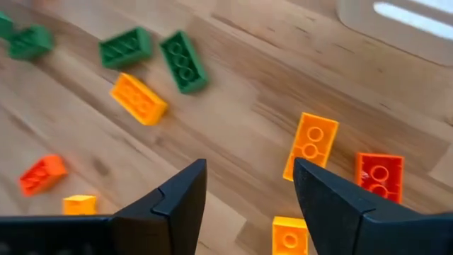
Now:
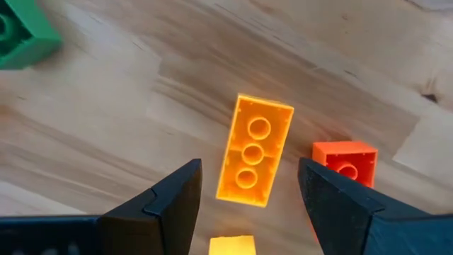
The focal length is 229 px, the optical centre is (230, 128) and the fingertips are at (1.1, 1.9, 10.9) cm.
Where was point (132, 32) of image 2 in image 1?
[245, 78]
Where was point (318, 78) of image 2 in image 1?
[362, 110]
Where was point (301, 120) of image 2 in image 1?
[349, 137]
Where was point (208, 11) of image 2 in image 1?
[289, 67]
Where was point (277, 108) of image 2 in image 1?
[327, 121]
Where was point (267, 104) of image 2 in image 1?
[320, 119]
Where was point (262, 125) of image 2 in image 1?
[317, 132]
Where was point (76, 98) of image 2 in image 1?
[209, 113]
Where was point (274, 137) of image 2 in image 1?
[324, 140]
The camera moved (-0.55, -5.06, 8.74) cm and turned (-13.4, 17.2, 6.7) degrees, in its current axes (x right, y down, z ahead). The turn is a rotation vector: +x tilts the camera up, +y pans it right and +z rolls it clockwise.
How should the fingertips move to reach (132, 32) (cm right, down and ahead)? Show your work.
Match in image 1: (245, 78)
Lens distortion: small
Corrected for the turn = (245, 78) rotated by (13.4, -17.2, -6.7) degrees = (163, 17)
Parallax in x = 163 - 132 = 31 px
Pixels from centre = 163 - 230 = -67 px
Depth = (focal length * move right - pixels from centre * move ahead) / parallax = (229 * (-0.55) - (-67) * 8.74) / 31 = (-125.95 - (-585.58)) / 31 = 459.63 / 31 = 14.8 cm
Right of the camera = (x - centre x) * depth / focal length = (132 - 230) * 14.8 / 229 = -6.3 cm
Down from the camera = (y - centre y) * depth / focal length = (32 - 128) * 14.8 / 229 = -6.2 cm
From the fingertips = (right, down, depth) - fingertips = (-6.3, -6.2, 14.8) - (1.1, 1.9, 10.9) = (-7.4, -8.1, 3.9) cm
Would the fingertips close on that exact spot? no
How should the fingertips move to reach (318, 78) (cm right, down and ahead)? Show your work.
Match in image 1: (362, 110)
Lens distortion: small
Corrected for the turn = (362, 110) rotated by (13.4, -17.2, -6.7) degrees = (280, 48)
Parallax in x = 280 - 318 = -38 px
Pixels from centre = 280 - 230 = 50 px
Depth = (focal length * move right - pixels from centre * move ahead) / parallax = (229 * (-0.55) - 50 * 8.74) / (-38) = (-125.95 - 437) / (-38) = -562.95 / (-38) = 14.8 cm
Right of the camera = (x - centre x) * depth / focal length = (318 - 230) * 14.8 / 229 = 5.7 cm
Down from the camera = (y - centre y) * depth / focal length = (78 - 128) * 14.8 / 229 = -3.2 cm
From the fingertips = (right, down, depth) - fingertips = (5.7, -3.2, 14.8) - (1.1, 1.9, 10.9) = (4.6, -5.1, 3.9) cm
Would the fingertips close on that exact spot? no
